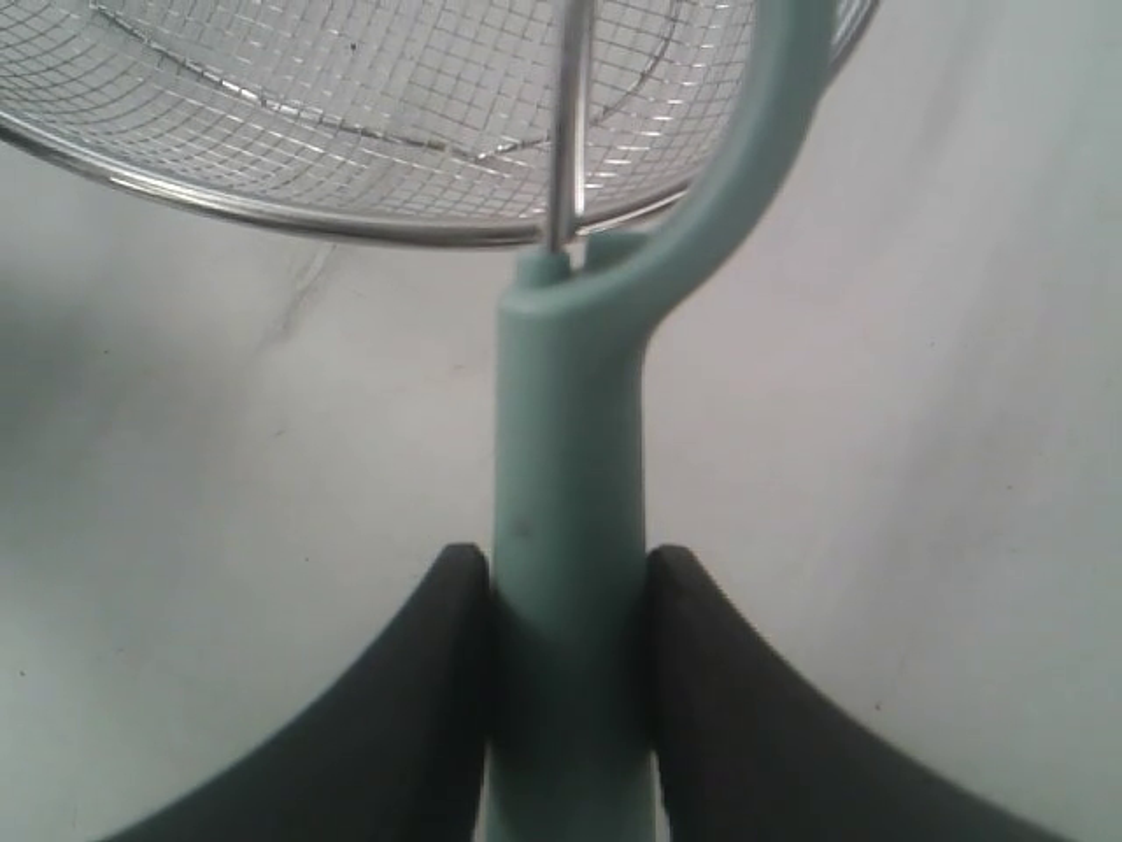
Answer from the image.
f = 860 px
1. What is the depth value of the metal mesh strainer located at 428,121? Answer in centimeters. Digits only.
26.1
